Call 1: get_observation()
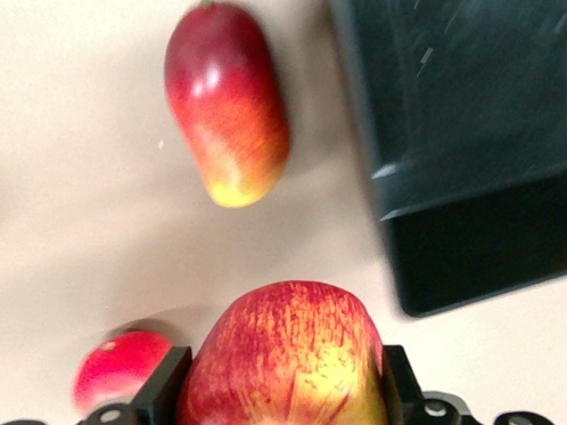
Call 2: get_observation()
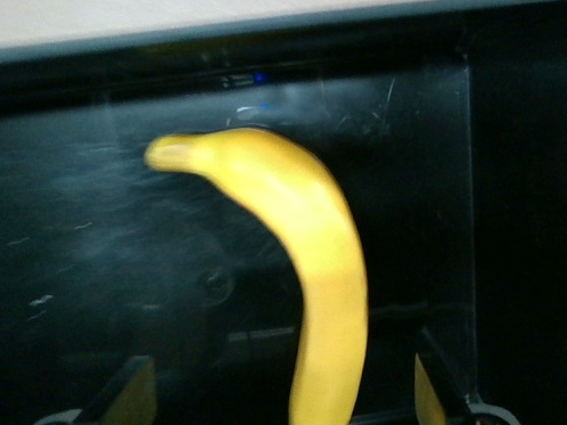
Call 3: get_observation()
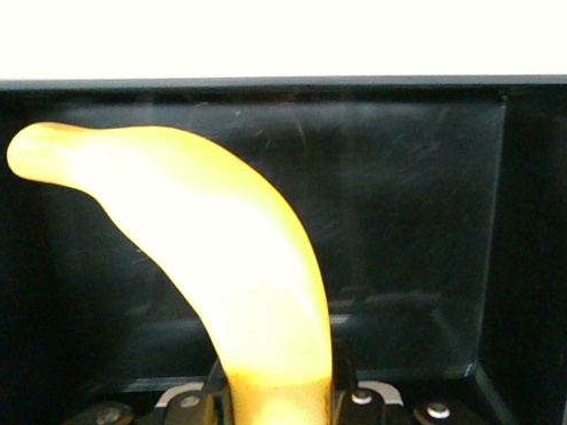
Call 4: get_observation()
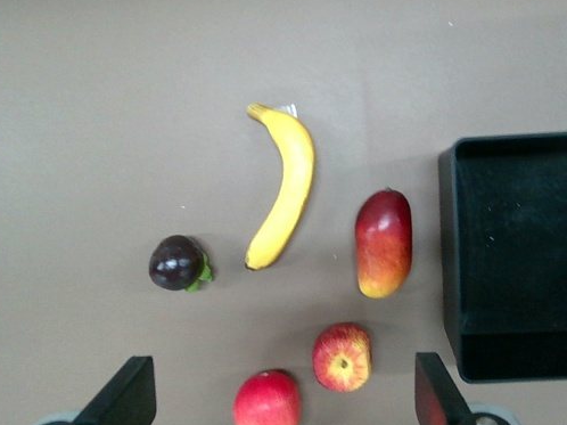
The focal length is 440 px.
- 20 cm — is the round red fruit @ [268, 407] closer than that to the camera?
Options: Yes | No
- No
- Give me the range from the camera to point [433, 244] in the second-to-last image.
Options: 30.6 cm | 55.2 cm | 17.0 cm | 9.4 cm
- 30.6 cm
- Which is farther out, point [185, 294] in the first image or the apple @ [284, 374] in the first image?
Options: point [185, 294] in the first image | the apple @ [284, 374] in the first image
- point [185, 294] in the first image
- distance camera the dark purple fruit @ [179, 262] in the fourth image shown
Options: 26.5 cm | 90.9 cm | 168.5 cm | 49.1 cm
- 49.1 cm
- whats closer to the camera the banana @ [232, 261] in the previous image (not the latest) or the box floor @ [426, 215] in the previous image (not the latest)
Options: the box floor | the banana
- the banana
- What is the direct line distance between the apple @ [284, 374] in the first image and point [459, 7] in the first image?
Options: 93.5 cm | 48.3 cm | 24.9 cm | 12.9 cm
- 24.9 cm
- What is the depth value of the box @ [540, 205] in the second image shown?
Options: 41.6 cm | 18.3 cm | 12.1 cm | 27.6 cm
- 18.3 cm
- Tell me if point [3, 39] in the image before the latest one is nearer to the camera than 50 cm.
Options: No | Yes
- Yes
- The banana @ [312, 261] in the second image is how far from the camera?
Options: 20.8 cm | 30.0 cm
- 20.8 cm
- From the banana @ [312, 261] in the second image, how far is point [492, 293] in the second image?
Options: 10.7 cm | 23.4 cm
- 10.7 cm
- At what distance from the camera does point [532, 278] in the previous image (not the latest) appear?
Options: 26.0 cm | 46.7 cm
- 26.0 cm
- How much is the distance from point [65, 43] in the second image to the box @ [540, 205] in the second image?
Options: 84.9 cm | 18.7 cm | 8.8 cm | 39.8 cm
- 18.7 cm
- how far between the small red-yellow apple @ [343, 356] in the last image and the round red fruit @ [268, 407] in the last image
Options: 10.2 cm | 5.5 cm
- 10.2 cm
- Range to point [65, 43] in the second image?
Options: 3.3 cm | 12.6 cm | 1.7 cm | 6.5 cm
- 12.6 cm
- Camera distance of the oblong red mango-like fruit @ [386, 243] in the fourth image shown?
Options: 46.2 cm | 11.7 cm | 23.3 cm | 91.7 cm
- 46.2 cm
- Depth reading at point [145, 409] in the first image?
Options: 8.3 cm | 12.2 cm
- 12.2 cm
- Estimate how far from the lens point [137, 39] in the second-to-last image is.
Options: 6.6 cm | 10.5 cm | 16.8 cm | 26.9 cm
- 26.9 cm
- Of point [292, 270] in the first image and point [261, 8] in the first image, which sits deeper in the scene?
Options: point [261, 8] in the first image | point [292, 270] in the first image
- point [292, 270] in the first image
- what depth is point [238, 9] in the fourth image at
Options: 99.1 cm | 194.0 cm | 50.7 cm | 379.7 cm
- 50.7 cm
